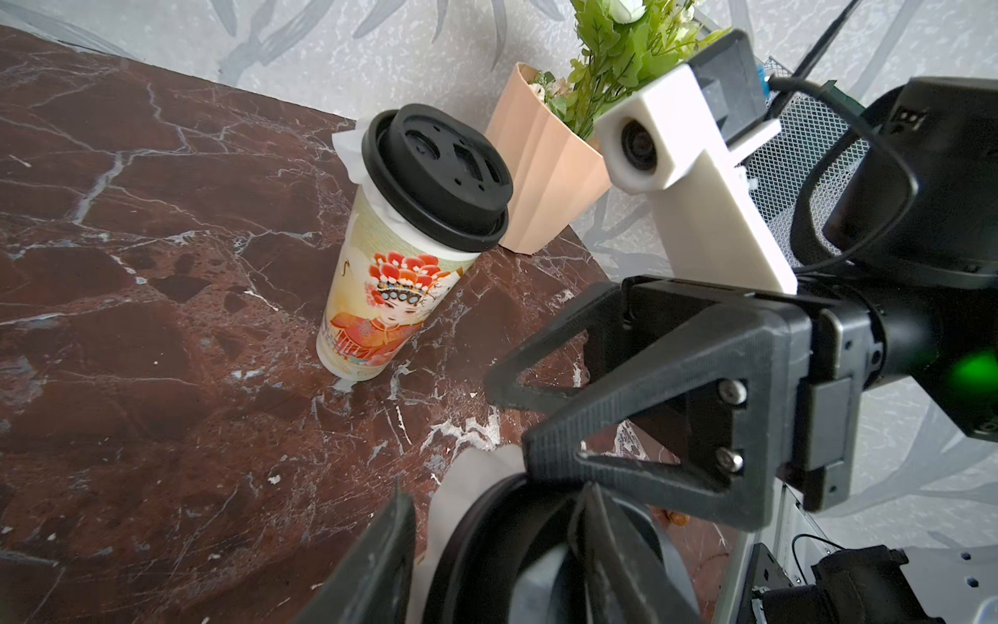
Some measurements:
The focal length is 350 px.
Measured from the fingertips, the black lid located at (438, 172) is 13.9 cm away.
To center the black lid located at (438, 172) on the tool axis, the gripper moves 2.8 cm left and 6.7 cm up.
